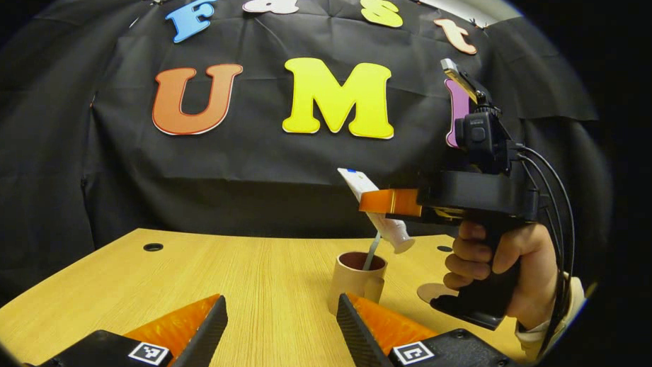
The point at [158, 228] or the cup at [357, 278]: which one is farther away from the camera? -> The point at [158, 228].
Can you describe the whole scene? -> A light wooden table stands in front of a black cloth backdrop decorated with large colourful letters. A person's hand at the right holds a black gripper, which has a white item over a cup. The orange and black fingers of another gripper reach in from the bottom of the view.
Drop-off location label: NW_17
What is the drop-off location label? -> The drop-off location label is NW_17.
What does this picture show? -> A hand holds a black gripper with orange fingers that grip a white object above a cup on a wooden table.
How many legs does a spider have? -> Eight legs
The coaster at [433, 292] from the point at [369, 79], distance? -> 695 mm.
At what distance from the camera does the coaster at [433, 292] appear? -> 354 mm.
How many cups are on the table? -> There is one cup on the table.
